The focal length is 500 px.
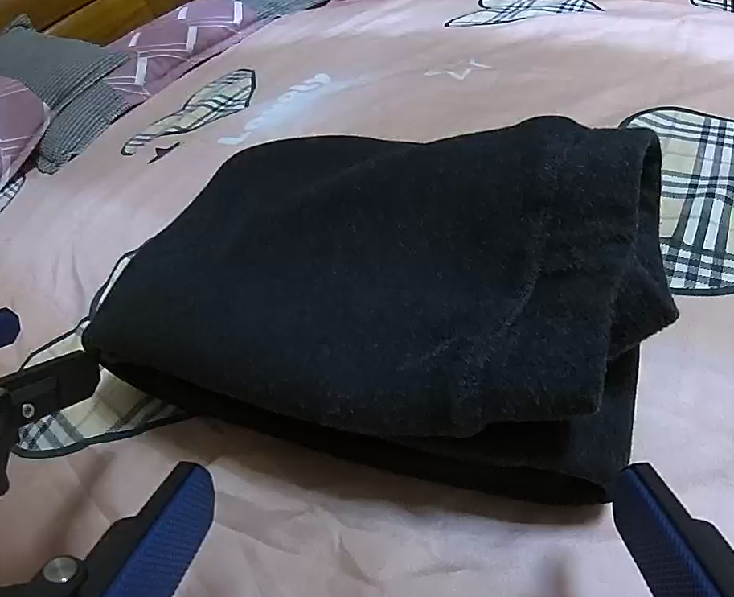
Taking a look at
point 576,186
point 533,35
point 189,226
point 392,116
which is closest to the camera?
point 576,186

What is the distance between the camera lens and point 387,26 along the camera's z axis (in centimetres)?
61.2

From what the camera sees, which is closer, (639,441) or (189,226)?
(639,441)

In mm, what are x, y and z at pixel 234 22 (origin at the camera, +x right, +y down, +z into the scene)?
(-254, -508, 790)

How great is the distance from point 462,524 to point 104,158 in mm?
609

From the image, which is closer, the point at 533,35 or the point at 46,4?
the point at 533,35

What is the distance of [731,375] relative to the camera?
0.159 meters

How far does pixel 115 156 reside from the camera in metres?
0.543

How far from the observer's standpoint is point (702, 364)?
0.167 m

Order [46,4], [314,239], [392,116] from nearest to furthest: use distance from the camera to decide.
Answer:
[314,239]
[392,116]
[46,4]

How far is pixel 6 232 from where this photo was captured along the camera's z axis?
1.582ft

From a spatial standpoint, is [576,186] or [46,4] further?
[46,4]

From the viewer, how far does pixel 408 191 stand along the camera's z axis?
0.606 feet

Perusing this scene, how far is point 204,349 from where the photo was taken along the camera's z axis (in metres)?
0.165

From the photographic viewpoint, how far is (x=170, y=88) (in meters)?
0.705

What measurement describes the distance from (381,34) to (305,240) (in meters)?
0.509

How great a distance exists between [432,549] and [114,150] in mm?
609

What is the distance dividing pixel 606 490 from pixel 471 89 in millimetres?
365

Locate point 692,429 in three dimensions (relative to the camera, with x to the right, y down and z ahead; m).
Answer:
(0.119, 0.047, 0.149)

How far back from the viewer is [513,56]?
0.439 meters

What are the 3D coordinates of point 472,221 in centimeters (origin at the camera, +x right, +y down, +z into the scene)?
(3.6, -2.7, 16.8)

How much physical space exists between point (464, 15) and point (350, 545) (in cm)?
64.6

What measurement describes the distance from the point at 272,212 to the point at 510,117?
0.734ft
